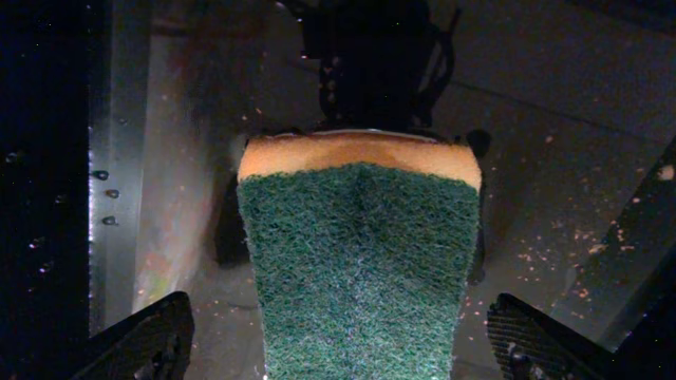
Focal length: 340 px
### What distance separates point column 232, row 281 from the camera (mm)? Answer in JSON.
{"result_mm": 113}

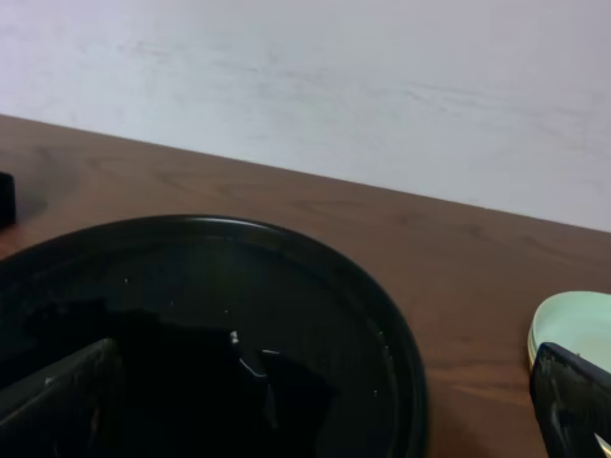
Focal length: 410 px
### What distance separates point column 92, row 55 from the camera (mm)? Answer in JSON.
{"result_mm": 604}

